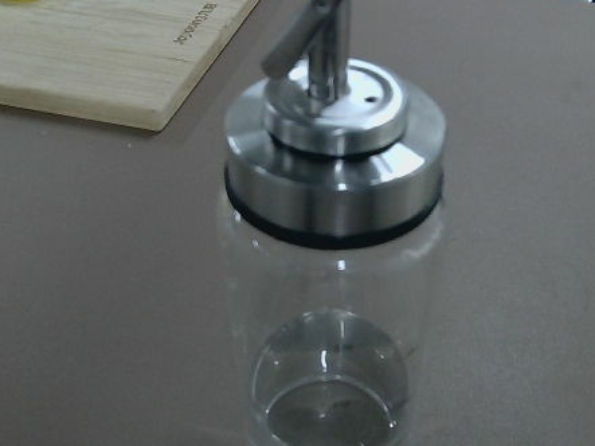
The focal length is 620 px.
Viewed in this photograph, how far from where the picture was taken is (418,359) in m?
0.286

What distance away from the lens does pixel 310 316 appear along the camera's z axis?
5.80 inches

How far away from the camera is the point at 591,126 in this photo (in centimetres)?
41.2

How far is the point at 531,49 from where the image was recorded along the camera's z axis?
1.602 ft

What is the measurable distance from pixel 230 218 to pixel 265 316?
26mm

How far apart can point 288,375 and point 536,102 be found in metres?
0.344

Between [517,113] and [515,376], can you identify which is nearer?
[515,376]

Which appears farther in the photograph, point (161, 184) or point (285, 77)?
point (161, 184)

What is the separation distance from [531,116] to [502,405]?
228 mm

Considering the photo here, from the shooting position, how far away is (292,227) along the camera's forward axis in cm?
13.2

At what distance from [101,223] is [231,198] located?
0.229 meters

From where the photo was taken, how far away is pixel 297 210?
0.129 metres

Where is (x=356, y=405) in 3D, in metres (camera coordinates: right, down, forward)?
(0.016, 0.050, 0.171)

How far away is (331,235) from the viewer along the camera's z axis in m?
0.131

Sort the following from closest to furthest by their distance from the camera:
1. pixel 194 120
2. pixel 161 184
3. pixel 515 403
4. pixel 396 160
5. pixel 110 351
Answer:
1. pixel 396 160
2. pixel 515 403
3. pixel 110 351
4. pixel 161 184
5. pixel 194 120

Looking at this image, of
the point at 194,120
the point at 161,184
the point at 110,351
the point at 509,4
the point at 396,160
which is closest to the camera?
the point at 396,160

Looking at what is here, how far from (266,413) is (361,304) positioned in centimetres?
5.7

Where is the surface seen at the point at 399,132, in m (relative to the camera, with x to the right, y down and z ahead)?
(0.022, -0.019, 0.132)

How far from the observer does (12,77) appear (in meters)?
0.431

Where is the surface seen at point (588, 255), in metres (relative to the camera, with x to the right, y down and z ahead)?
(0.158, 0.018, 0.330)

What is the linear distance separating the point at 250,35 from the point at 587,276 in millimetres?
320

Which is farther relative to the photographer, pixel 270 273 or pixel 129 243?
pixel 129 243

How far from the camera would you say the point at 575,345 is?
0.289m
